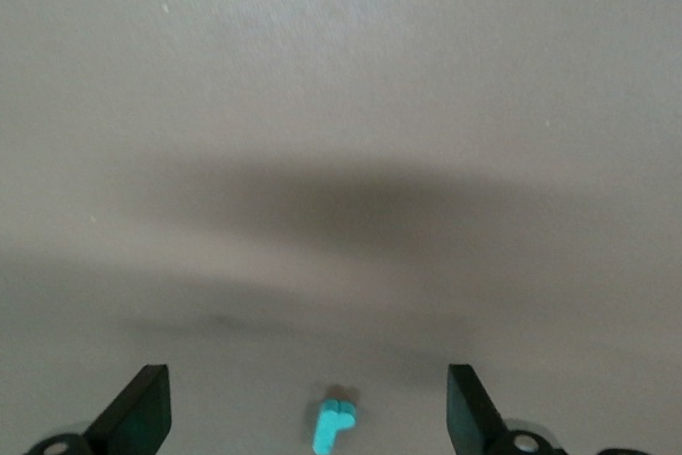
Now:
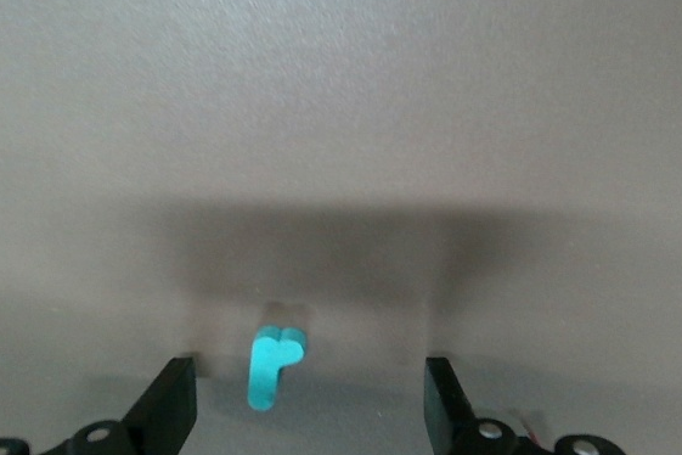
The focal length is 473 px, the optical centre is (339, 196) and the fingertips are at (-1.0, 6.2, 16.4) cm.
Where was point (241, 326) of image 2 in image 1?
[309, 399]
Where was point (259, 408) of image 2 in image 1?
[320, 453]
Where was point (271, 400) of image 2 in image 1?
[329, 449]
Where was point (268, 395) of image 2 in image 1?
[327, 446]
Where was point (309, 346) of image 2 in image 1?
[358, 416]
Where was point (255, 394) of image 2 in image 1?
[318, 445]
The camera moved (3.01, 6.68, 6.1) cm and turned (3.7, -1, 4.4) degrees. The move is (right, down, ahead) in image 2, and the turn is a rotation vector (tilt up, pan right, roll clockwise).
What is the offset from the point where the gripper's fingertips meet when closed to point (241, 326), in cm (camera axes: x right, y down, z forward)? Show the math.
Match in image 1: (309, 399)
Lens distortion: small
Corrected for the turn = (309, 399) rotated by (-3.7, 1, -4.4) degrees = (334, 438)
Parallax in y = 438 − 326 = 112 px
Pixels from centre = 438 − 196 = 242 px
Depth = (focal length × move down − pixels from centre × move ahead) / parallax = (473 × 6.68 − 242 × 6.1) / 112 = (3159.64 − 1476.2) / 112 = 1683.44 / 112 = 15.0 cm
Right of the camera = (x − centre x) × depth / focal length = (241 − 339) × 15.0 / 473 = -3.1 cm
Down from the camera = (y − centre y) × depth / focal length = (326 − 196) × 15.0 / 473 = 4.1 cm
Offset = (right, down, depth) − fingertips = (-3.1, 4.1, 15.0) − (-1.0, 6.2, 16.4) = (-2.1, -2.1, -1.4) cm
If I closed now, would that point be between the fingertips? no
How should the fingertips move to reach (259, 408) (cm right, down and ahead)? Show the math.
Match in image 1: (320, 453)
Lens distortion: small
Corrected for the turn = (320, 453) rotated by (-3.7, 1, -4.4) degrees = (349, 494)
Parallax in x = 349 − 259 = 90 px
Pixels from centre = 349 − 339 = 10 px
Depth = (focal length × move right − pixels from centre × move ahead) / parallax = (473 × 3.01 − 10 × 6.1) / 90 = (1423.73 − 61) / 90 = 1362.73 / 90 = 15.1 cm
Right of the camera = (x − centre x) × depth / focal length = (259 − 339) × 15.1 / 473 = -2.6 cm
Down from the camera = (y − centre y) × depth / focal length = (408 − 196) × 15.1 / 473 = 6.8 cm
Offset = (right, down, depth) − fingertips = (-2.6, 6.8, 15.1) − (-1.0, 6.2, 16.4) = (-1.6, 0.6, -1.3) cm
If I closed now, would that point be between the fingertips? yes
